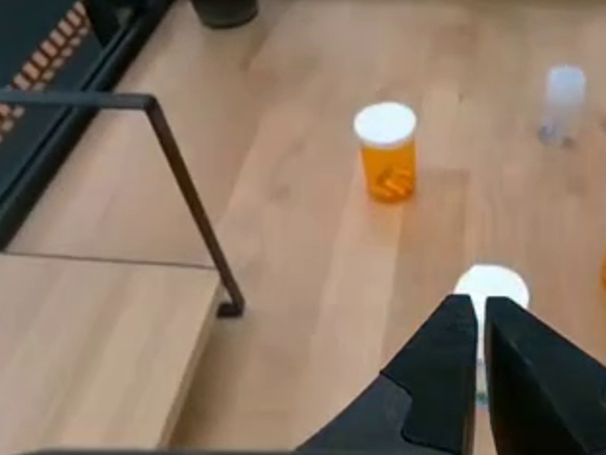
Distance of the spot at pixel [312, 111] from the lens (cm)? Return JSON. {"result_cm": 57.4}
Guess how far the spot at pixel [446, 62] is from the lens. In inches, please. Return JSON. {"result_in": 23.2}
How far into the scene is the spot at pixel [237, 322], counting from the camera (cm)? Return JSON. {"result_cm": 43.9}
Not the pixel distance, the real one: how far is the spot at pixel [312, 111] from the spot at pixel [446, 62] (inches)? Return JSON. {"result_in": 5.5}
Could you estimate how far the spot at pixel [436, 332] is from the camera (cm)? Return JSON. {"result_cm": 8.9}
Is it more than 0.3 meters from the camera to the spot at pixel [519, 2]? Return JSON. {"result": true}
